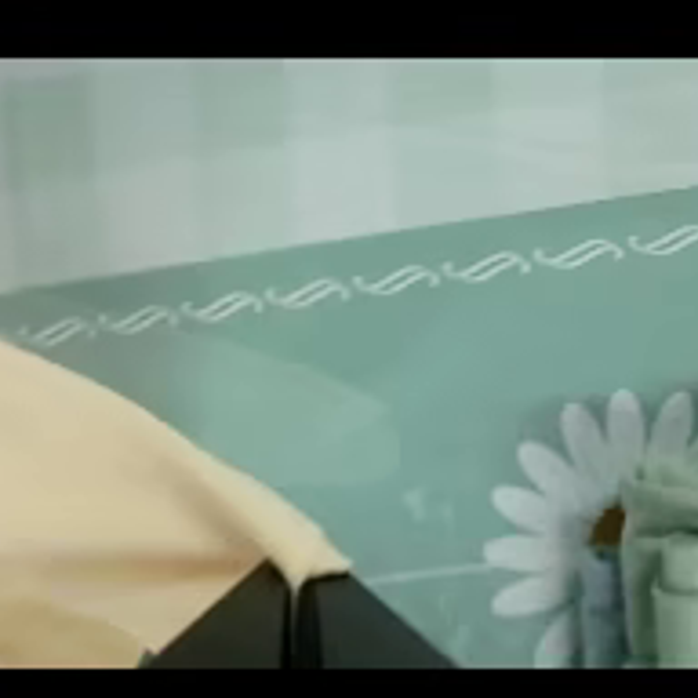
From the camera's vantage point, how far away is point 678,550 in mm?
284

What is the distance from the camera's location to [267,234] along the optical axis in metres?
0.352

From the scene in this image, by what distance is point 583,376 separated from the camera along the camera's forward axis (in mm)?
347

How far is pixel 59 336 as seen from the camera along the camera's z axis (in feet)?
1.165

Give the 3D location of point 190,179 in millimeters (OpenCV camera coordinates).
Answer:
(-67, -71, 353)

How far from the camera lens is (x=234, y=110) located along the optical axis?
1.159 feet

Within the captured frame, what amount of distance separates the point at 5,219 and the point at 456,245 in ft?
0.631

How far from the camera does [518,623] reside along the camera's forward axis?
0.347m

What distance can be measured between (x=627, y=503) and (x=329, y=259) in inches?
5.95

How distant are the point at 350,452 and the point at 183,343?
8.5 cm

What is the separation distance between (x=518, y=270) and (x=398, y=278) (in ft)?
0.159

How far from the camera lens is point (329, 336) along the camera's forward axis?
1.154 ft

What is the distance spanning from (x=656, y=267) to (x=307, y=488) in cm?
16.7

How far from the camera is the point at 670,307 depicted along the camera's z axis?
34.5 cm

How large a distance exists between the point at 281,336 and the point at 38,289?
0.355ft

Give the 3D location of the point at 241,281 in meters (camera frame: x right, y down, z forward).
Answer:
(-0.045, -0.028, 0.353)

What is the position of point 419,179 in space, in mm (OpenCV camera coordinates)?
(29, -69, 350)

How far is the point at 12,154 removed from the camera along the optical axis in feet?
1.164
